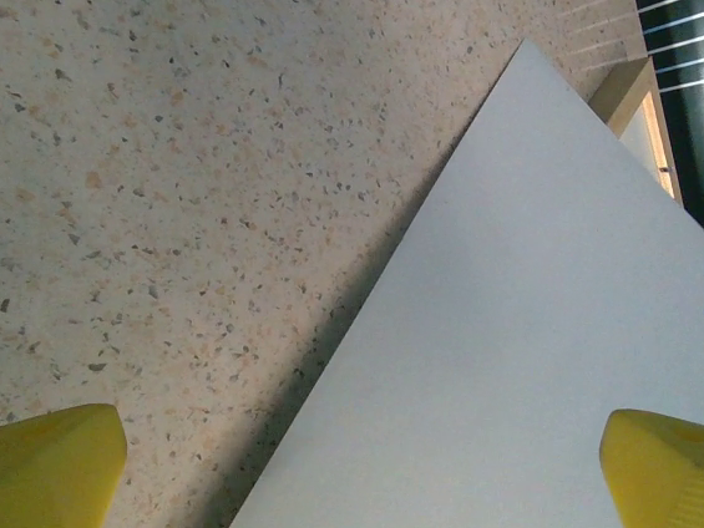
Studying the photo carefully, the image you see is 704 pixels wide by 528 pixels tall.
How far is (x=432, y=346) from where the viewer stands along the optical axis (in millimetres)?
223

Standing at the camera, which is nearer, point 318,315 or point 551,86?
point 318,315

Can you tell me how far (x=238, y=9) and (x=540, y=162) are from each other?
190 millimetres

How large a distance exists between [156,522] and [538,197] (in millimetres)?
242

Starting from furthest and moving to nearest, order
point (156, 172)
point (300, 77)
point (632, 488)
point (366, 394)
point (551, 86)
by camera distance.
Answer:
1. point (551, 86)
2. point (366, 394)
3. point (300, 77)
4. point (156, 172)
5. point (632, 488)

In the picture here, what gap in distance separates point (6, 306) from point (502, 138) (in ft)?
0.757

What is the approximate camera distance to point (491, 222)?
0.251 metres

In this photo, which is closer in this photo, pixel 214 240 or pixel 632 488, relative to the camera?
pixel 632 488

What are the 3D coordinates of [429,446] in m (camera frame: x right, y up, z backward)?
(0.035, -0.082, -0.219)

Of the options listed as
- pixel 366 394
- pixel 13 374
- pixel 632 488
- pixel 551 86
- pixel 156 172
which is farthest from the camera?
pixel 551 86

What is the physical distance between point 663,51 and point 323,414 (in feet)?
1.405

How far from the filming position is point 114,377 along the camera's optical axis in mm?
141

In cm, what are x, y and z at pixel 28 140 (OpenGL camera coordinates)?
(-8.5, 3.2, -12.5)

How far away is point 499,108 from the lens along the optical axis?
0.260m

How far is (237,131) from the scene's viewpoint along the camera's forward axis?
0.164 meters

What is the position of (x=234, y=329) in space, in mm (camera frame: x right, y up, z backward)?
(-40, -22, -165)

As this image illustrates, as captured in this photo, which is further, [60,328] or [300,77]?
[300,77]

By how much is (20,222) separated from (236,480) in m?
0.106

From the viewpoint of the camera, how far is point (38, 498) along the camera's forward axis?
71 mm

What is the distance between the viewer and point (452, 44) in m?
0.238

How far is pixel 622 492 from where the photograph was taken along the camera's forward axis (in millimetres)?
88

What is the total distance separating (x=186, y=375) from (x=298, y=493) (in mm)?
64

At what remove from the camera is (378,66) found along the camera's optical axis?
205mm
